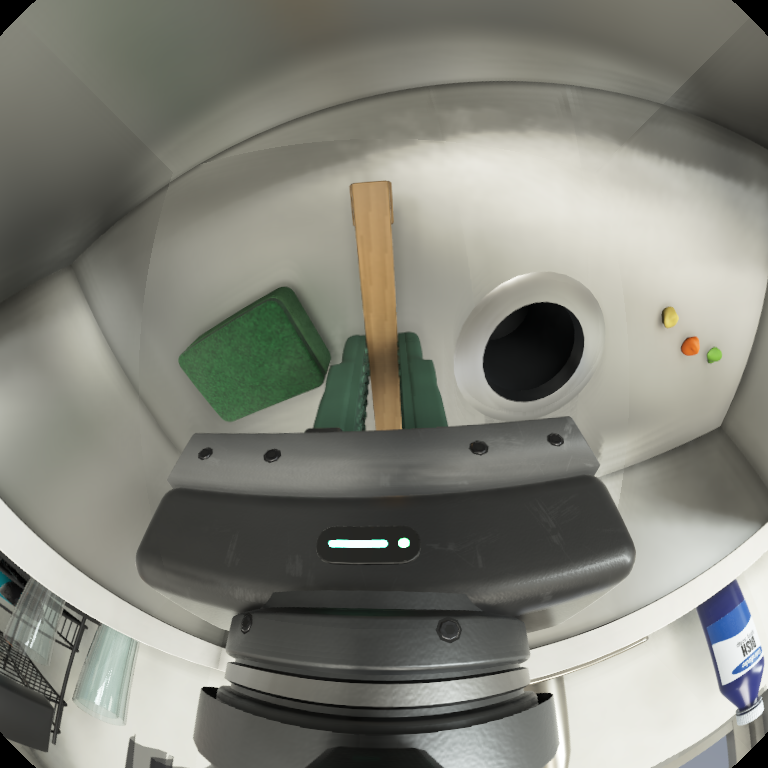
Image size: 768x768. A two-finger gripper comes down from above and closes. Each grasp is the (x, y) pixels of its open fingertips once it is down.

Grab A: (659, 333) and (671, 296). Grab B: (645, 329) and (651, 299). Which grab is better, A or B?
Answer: A

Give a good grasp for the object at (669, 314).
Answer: [[652, 316], [678, 314]]

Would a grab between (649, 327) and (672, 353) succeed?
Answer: No

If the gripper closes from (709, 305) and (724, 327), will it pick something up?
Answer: No

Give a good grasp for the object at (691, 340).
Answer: [[671, 340], [701, 344]]

